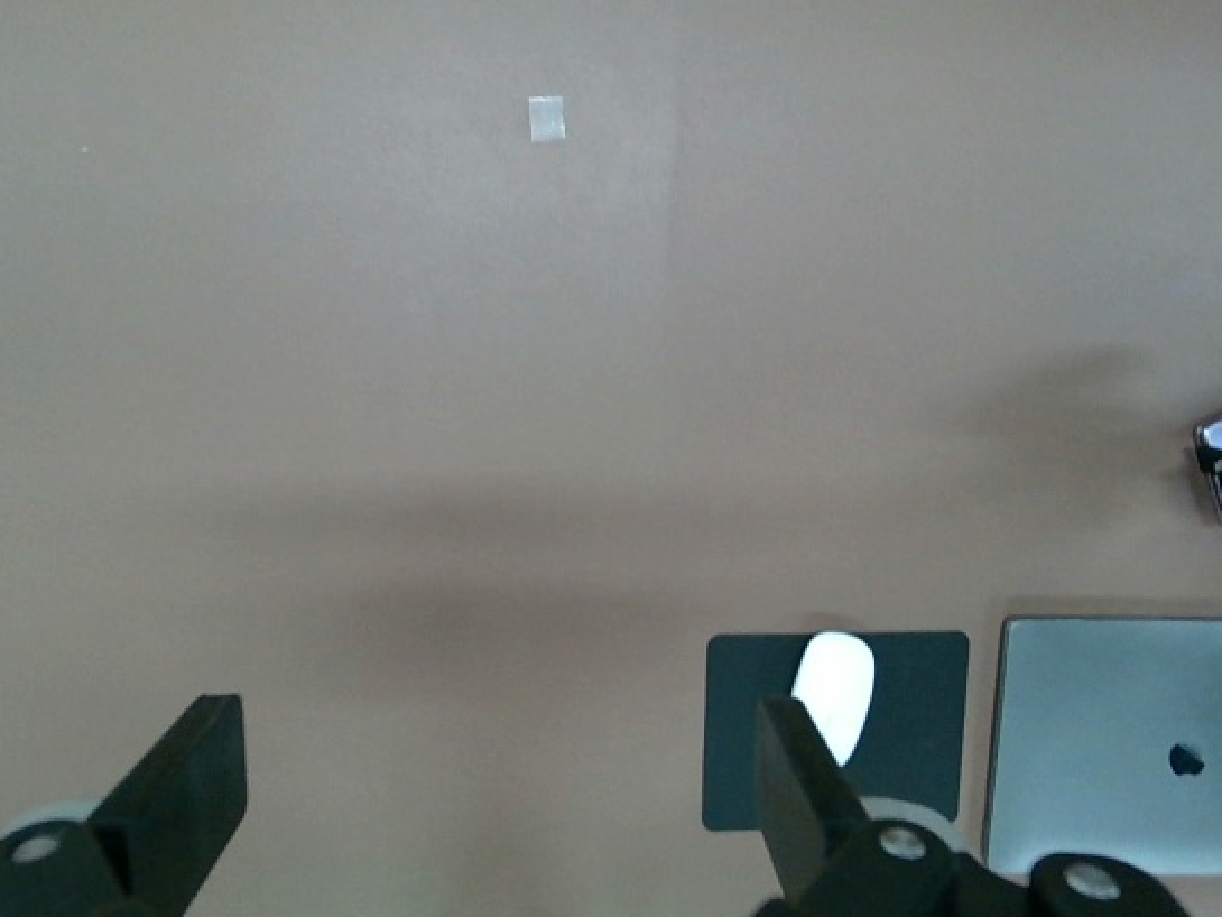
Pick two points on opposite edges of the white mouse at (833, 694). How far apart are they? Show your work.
Actual span ≈ 6.0 cm
Opposite edges: (794, 682), (868, 706)
Span in pixels = √((868 - 794)² + (706 - 682)²) = 78 px
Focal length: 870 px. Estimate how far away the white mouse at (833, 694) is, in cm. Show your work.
Distance = focal length · actual span / span in pixels = 870 · 6.0 / 78 = 66.9 cm
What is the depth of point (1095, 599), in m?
0.68
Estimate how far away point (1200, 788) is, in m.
0.69
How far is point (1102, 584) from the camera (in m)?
0.68
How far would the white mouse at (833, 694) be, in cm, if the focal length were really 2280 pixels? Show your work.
Distance = focal length · actual span / span in pixels = 2280 · 6.0 / 78 = 175.4 cm
